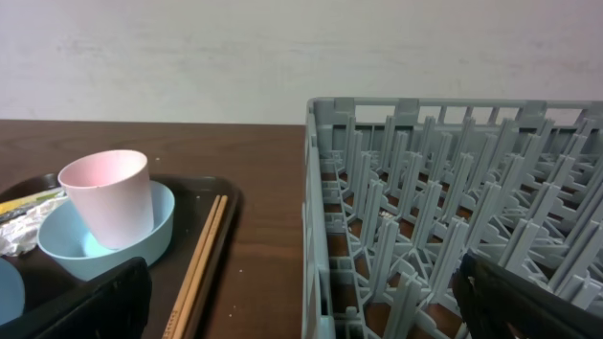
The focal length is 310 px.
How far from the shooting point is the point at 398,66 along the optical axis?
55.0cm

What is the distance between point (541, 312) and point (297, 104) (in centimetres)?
54.9

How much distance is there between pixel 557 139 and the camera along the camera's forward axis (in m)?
0.45

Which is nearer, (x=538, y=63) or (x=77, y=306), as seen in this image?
(x=77, y=306)

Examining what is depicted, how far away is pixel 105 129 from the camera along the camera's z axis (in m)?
0.58

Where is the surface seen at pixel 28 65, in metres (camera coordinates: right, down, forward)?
(-0.505, -0.192, 0.561)

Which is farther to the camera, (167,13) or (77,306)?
(167,13)

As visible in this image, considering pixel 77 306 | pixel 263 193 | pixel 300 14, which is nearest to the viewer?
pixel 77 306

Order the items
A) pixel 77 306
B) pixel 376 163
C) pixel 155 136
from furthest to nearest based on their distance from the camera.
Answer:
pixel 155 136, pixel 376 163, pixel 77 306

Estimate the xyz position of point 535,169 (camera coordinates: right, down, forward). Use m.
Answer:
(0.339, 0.001, 0.450)

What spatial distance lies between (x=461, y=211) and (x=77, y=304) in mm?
401

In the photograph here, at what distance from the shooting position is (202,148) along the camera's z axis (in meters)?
0.52

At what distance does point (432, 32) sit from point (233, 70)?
0.35 meters

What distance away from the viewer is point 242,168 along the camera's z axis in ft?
1.54

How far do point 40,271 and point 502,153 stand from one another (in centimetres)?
56.4

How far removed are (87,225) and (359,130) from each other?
363mm

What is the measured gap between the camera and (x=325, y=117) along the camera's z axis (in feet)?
1.52

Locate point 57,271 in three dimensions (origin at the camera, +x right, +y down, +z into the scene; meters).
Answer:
(-0.234, 0.098, 0.293)

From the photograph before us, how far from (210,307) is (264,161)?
258 mm

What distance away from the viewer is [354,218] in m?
0.36

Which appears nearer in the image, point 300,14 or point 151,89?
point 300,14

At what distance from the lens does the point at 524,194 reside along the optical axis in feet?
1.31

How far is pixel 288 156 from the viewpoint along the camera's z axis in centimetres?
50.5
